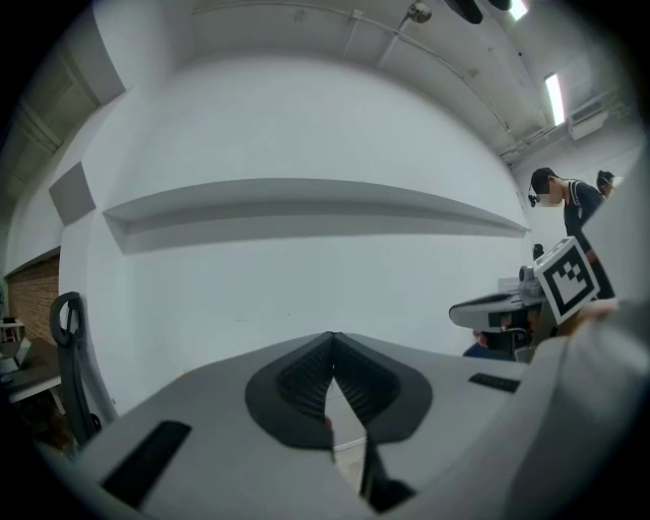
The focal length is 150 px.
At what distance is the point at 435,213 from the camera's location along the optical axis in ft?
2.687

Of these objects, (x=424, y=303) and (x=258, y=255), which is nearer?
(x=258, y=255)

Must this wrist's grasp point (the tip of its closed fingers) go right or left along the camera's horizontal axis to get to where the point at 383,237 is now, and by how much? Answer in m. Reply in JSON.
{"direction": "right", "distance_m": 0.256}

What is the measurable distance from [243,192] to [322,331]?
57.3 centimetres

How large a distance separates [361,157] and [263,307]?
66.1 cm

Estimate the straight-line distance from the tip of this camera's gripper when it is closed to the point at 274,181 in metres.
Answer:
0.475

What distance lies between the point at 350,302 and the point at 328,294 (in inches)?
3.84

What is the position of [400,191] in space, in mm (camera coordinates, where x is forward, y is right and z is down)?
(581, 315, -289)

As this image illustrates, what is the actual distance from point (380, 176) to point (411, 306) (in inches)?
23.43

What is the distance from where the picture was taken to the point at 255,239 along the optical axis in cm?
53.6

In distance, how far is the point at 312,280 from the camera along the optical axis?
22.26 inches

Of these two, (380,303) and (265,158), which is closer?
(265,158)

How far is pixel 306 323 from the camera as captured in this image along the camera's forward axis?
0.534 metres

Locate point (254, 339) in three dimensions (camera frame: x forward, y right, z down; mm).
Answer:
(478, -254, 284)

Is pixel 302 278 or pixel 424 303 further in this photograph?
pixel 424 303

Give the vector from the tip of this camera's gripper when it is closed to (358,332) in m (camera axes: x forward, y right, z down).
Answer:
(0.468, 0.120, 0.242)

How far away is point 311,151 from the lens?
18.36 inches

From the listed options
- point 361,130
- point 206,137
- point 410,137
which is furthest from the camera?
point 410,137

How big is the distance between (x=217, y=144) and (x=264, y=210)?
0.975ft

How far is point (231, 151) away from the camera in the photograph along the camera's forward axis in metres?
0.395

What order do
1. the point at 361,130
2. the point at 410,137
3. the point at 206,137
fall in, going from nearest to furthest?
the point at 206,137 → the point at 361,130 → the point at 410,137

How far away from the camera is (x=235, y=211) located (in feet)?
1.737

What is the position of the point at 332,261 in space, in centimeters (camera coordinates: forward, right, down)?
(59.7, 2.5, 0.7)

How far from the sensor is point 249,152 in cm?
41.0

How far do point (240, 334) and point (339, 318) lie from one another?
37.1cm

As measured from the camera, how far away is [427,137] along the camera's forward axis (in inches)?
27.74

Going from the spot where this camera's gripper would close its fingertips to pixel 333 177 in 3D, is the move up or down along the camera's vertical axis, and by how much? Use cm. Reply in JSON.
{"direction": "up", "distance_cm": 32.7}
